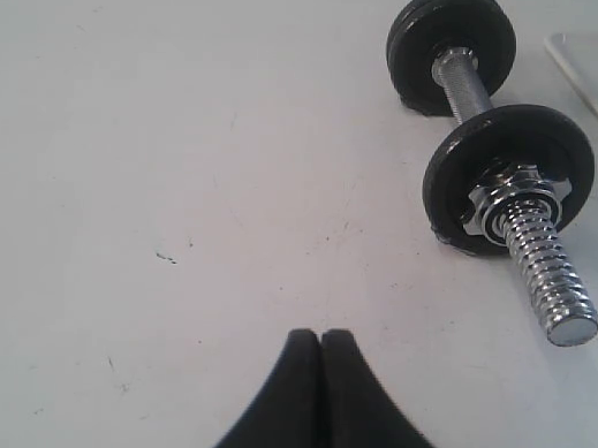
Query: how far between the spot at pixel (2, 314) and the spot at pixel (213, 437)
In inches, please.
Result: 4.8
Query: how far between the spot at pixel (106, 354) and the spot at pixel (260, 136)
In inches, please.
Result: 7.4
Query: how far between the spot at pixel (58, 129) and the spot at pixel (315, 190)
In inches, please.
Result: 7.1
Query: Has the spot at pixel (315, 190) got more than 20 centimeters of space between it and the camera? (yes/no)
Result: yes
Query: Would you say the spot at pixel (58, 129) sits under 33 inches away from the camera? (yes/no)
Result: yes
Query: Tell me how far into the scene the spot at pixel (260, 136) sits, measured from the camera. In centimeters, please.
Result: 39.5
